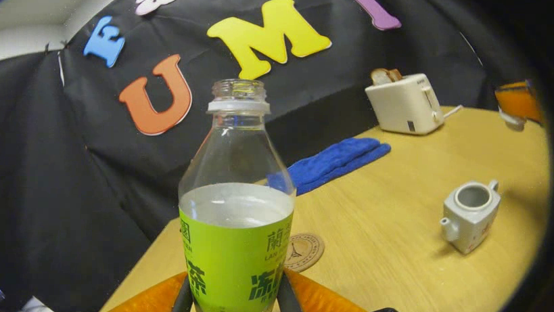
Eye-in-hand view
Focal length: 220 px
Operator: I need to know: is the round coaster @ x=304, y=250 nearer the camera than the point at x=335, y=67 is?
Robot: yes
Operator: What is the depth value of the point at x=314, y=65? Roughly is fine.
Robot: 593mm
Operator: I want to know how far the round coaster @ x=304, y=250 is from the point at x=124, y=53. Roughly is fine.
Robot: 921mm
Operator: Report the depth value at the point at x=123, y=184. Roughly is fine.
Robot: 668mm
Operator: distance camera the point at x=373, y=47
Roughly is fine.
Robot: 603mm
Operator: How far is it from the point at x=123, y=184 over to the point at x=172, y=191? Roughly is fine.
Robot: 218mm
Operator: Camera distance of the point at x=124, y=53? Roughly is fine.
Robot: 597mm
